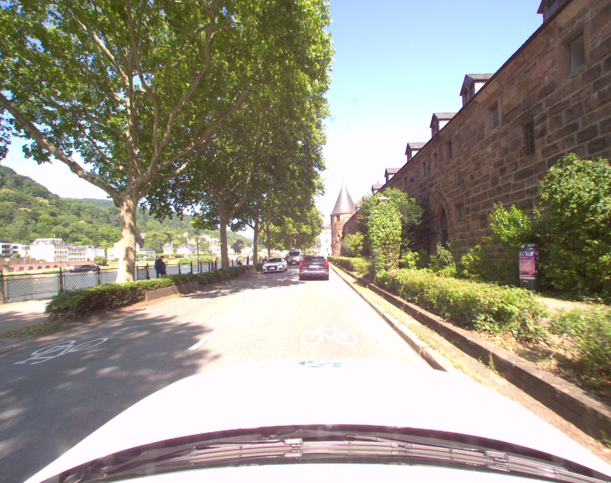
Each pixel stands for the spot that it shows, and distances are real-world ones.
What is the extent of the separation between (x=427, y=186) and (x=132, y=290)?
19.2 m

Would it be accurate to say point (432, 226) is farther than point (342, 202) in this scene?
No

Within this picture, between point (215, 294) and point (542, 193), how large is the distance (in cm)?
1175

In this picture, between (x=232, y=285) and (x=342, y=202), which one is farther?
(x=342, y=202)

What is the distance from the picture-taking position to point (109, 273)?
1647 centimetres

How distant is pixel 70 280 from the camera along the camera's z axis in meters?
13.9

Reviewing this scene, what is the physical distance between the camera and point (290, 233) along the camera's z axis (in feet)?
252

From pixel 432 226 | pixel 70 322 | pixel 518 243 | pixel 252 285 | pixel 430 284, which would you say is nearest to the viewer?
pixel 430 284

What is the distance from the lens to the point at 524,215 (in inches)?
383

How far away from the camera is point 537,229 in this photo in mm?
8317

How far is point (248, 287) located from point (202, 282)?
2.93 m

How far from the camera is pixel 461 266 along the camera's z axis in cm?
1367

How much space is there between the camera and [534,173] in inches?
417

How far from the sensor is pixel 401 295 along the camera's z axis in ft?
24.6

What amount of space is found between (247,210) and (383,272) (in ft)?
104

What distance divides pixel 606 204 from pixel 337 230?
6848 cm

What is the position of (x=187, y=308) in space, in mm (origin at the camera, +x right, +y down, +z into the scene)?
(-3644, 2068, 8857)

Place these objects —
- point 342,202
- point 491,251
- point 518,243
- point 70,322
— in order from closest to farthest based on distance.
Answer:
point 70,322, point 518,243, point 491,251, point 342,202

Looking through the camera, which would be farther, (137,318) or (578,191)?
(137,318)

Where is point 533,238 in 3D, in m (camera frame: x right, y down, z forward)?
(7.21, -0.08, 8.65)

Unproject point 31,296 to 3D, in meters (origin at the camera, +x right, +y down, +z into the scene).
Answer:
(-11.76, 2.35, 12.64)

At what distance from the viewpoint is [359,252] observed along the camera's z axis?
4090 cm

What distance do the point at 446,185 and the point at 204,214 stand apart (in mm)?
29696
